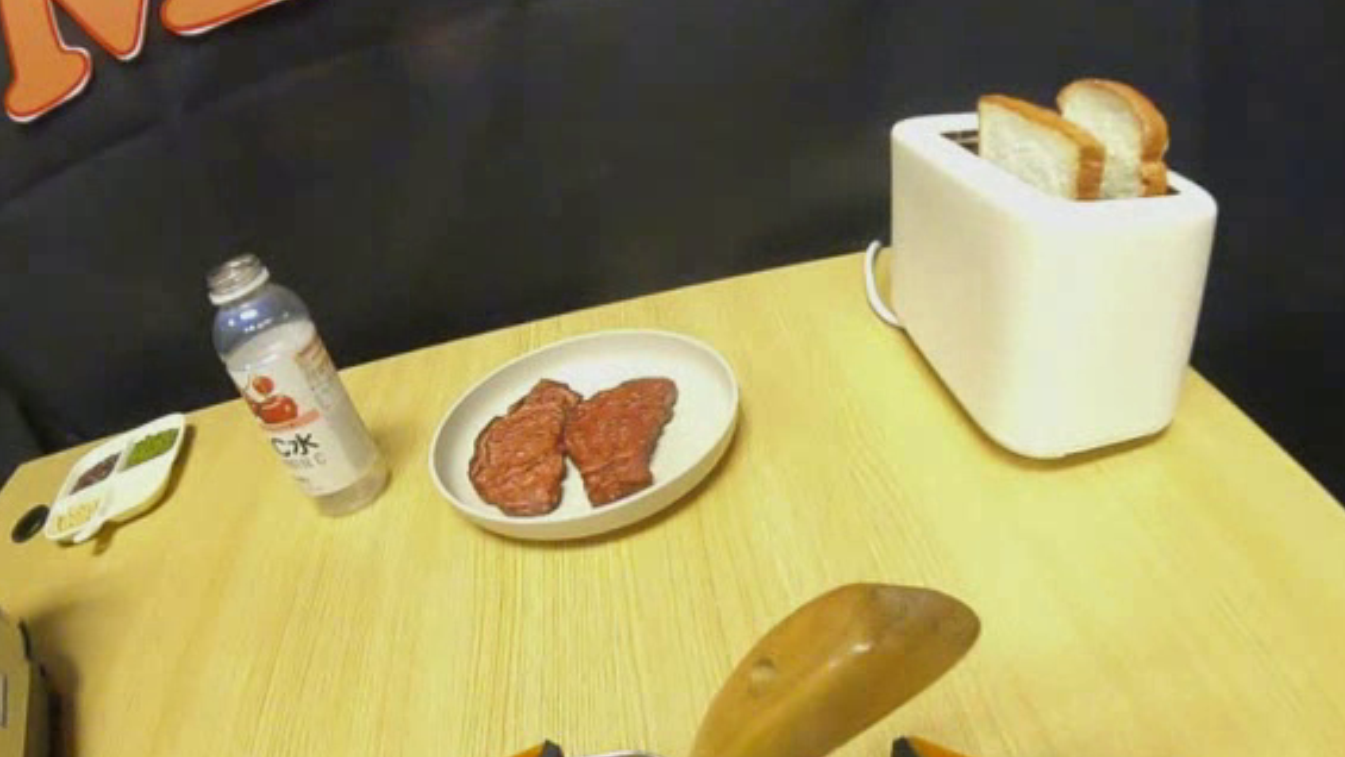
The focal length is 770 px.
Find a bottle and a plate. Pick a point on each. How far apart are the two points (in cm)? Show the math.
Bottle: pixel (265, 332), depth ~ 38.6 cm
Plate: pixel (612, 355), depth ~ 51.8 cm
Difference in the image plane ~ 19.1 cm
Depth difference = 51.8 - 38.6 = 13.2 cm
Distance = sqrt(difference in the image plane**2 + depth difference**2) = sqrt(19.1**2 + 13.2**2) = 23.2 cm
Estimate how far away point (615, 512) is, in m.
0.386
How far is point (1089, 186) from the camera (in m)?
0.310
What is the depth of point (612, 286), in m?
0.656
